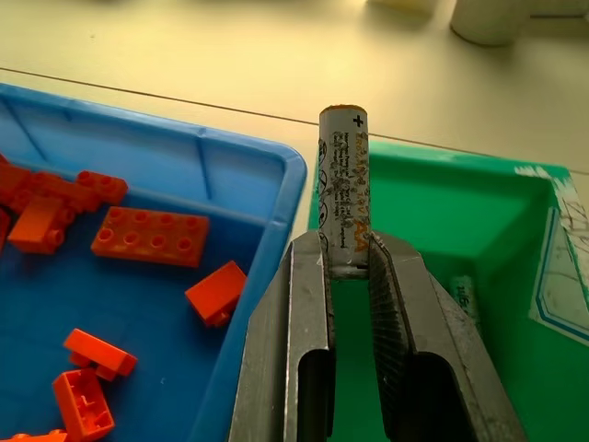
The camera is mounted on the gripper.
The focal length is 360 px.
The battery at x=344, y=170 is staying where it is; to get the orange brick at x=132, y=234 there, must it go farther from the camera or closer to it?
Answer:
closer
To reach the orange brick at x=132, y=234, which way would the battery at x=344, y=170 need to slide across the image, right or left?
Answer:
left
Is the 60 millimeters opening of the gripper wide enough for the orange brick at x=132, y=234?
Answer:
Yes.
